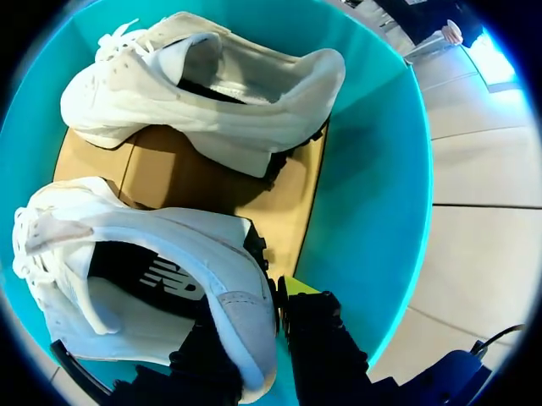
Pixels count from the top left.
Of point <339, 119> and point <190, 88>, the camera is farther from point <339, 119>.
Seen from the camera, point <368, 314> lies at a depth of 9 centimeters.
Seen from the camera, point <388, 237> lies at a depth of 10 centimeters.
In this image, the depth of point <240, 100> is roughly 14 centimeters.
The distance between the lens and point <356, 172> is 14 centimeters.
